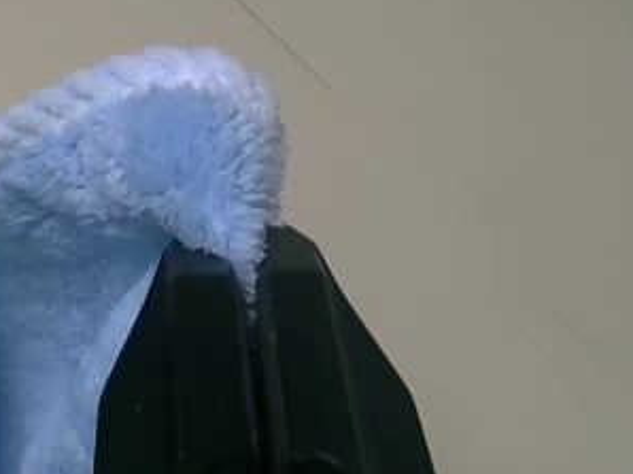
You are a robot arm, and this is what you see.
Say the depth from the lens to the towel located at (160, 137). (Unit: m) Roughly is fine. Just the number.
0.12
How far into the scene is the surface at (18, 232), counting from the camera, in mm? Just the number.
131
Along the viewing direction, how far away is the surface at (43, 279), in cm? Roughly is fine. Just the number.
14
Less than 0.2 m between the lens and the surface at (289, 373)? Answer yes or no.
Yes
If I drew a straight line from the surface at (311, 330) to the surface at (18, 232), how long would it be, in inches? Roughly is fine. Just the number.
2
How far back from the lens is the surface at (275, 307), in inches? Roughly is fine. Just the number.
4
